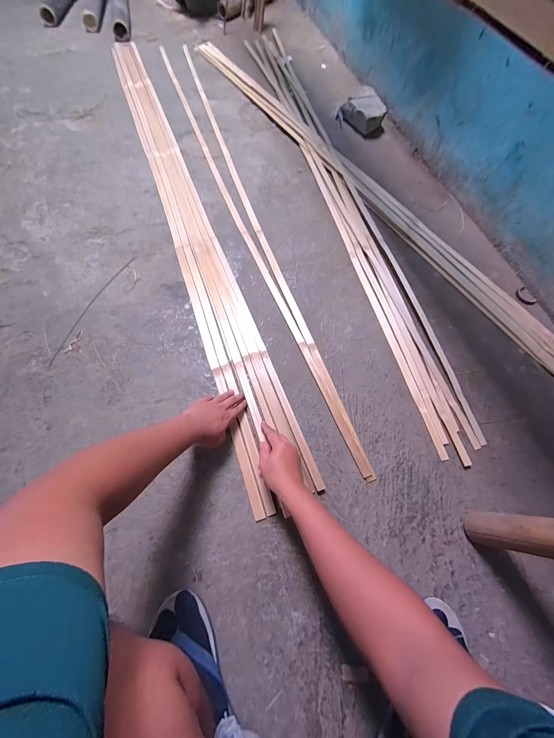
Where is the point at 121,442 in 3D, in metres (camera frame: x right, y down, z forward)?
(-0.195, 0.092, 0.357)

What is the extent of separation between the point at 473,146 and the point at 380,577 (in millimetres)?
1138

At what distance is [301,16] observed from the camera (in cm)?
140.3

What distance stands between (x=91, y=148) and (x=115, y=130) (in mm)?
125

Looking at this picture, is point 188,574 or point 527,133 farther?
point 527,133

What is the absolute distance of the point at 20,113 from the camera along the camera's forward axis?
3.513 feet

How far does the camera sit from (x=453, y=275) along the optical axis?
2.734ft

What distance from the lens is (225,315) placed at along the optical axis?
773 mm

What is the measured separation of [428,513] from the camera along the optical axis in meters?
0.608

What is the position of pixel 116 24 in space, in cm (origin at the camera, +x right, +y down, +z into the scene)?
(-71.2, -153.2, 126.6)

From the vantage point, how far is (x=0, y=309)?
2.454 feet

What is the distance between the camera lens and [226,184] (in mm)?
970

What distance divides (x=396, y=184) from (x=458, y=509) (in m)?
1.022

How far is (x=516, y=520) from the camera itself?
50.2 cm

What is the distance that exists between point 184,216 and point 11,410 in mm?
706

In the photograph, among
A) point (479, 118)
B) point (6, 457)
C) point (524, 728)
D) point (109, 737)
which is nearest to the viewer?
point (109, 737)

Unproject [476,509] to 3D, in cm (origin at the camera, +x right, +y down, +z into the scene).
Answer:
(42.4, 29.9, 60.7)

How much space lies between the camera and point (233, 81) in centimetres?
118.6

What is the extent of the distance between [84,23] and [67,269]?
1.445 metres

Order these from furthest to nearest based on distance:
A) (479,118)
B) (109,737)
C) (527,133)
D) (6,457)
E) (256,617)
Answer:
(479,118), (527,133), (6,457), (256,617), (109,737)

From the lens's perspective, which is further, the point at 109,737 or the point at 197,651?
the point at 197,651

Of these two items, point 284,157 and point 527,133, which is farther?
point 284,157

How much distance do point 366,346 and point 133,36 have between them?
1770mm
